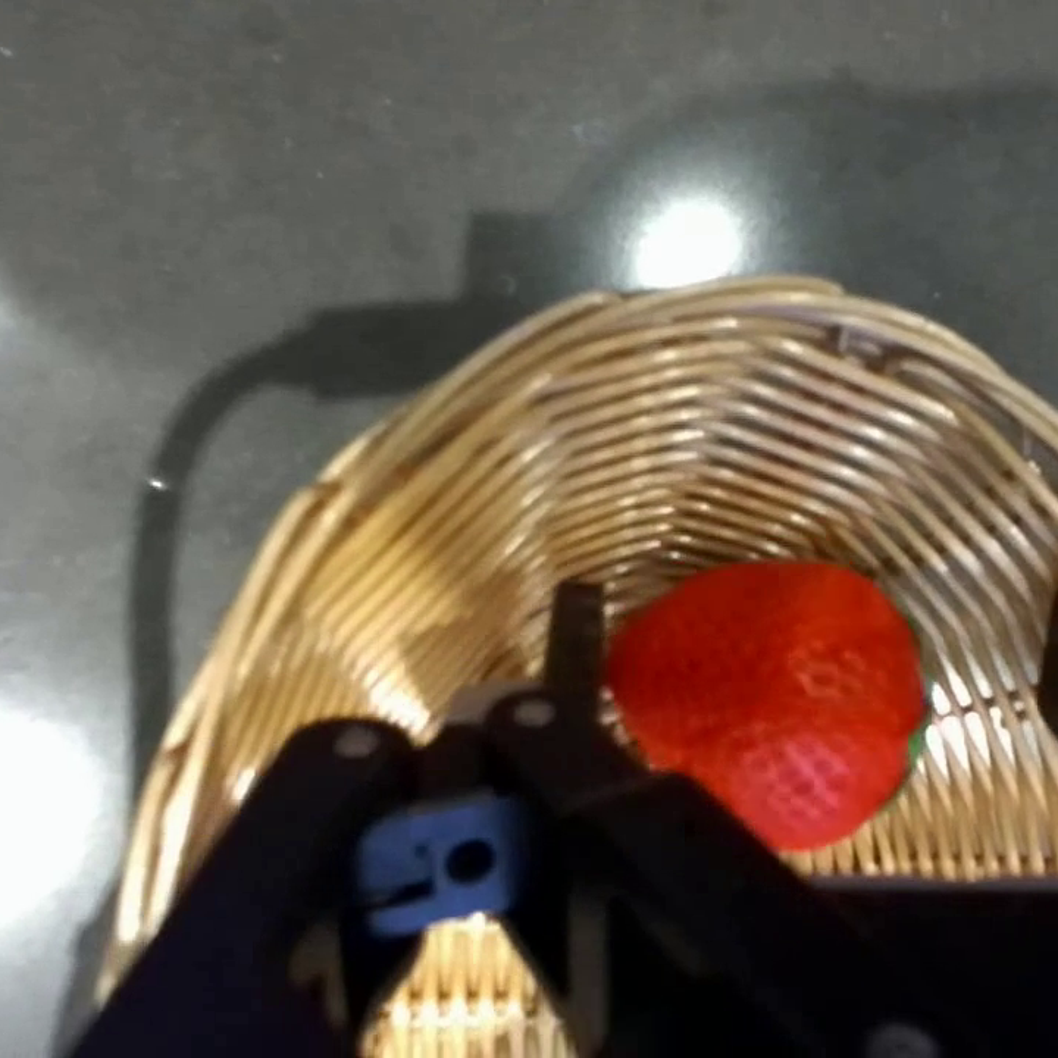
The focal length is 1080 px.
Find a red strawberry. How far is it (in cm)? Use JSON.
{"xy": [770, 691], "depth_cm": 15.1}
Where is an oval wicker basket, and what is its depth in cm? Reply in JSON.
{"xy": [711, 426], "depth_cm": 16.7}
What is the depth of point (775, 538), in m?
0.18
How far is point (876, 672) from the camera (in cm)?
15.5
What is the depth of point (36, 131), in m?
0.18
